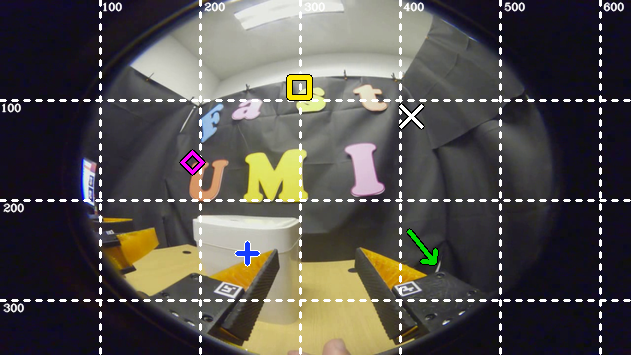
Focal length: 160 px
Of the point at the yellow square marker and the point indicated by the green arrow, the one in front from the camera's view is the point indicated by the green arrow.
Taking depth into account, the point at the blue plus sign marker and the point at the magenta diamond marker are 1.04 metres apart.
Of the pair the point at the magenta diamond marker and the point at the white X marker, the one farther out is the point at the magenta diamond marker.
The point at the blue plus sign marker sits 0.21 metres from the camera.
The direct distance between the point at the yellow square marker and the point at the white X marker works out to 0.79 metres.
